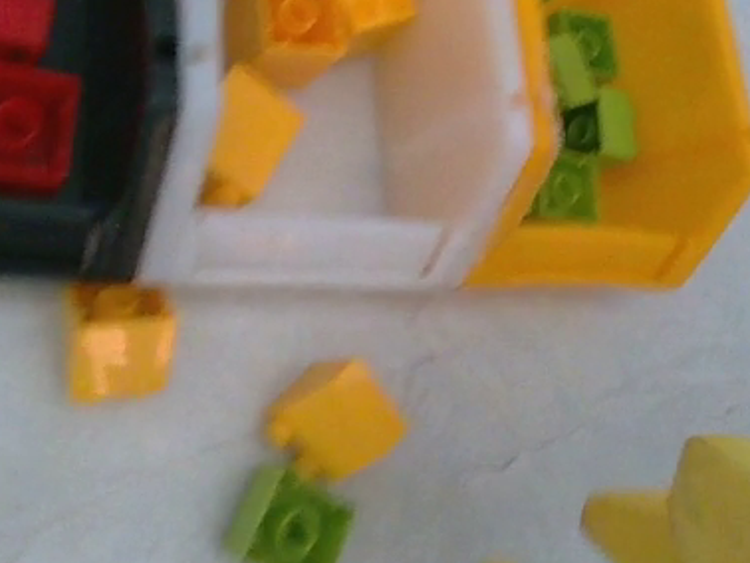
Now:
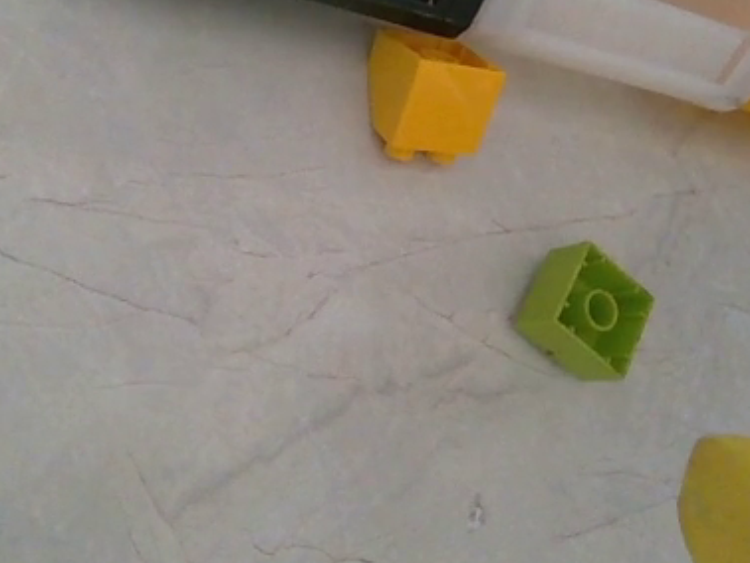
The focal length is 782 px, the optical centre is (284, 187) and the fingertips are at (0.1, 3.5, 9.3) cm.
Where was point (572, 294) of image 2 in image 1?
[262, 525]
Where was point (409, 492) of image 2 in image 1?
out of view
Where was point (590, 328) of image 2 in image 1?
[285, 555]
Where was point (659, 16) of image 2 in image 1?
[344, 230]
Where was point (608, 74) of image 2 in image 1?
[301, 286]
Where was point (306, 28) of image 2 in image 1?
out of view
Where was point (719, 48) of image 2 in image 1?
[417, 244]
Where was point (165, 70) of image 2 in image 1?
out of view
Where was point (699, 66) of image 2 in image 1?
[399, 263]
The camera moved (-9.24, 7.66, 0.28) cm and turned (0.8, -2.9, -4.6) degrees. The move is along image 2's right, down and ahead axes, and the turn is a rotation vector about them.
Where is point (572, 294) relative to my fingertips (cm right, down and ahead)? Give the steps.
In image 1: (262, 525)
Lens distortion: small
With the camera's turn undone = (262, 525) rotated by (-0.8, 2.9, 4.6) degrees = (274, 536)
Disparity in x = 274 - 572 = -298 px
Pixels from centre = 274 - 284 = -10 px
Depth = (focal length * move right - pixels from centre * move ahead) / disparity = (782 * (-9.24) - (-10) * 0.28) / (-298) = (-7225.68 - (-2.8)) / (-298) = -7222.88 / (-298) = 24.2 cm
Right of the camera = (x - centre x) * depth / focal length = (572 - 284) * 24.2 / 782 = 8.9 cm
Down from the camera = (y - centre y) * depth / focal length = (294 - 187) * 24.2 / 782 = 3.3 cm
From the fingertips = (right, down, depth) - fingertips = (8.9, 3.3, 24.2) - (0.1, 3.5, 9.3) = (8.8, -0.2, 14.9) cm
Between the fingers? no
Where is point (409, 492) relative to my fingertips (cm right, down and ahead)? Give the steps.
In image 1: out of view, so can't triangulate
Depth: about 22.8 cm
Right of the camera = (x - centre x) * depth / focal length = (409 - 284) * 22.8 / 782 = 3.6 cm
Down from the camera = (y - centre y) * depth / focal length = (492 - 187) * 22.8 / 782 = 8.9 cm
From the fingertips = (right, down, depth) - fingertips = (3.6, 8.9, 22.8) - (0.1, 3.5, 9.3) = (3.5, 5.4, 13.5) cm
Between the fingers? no
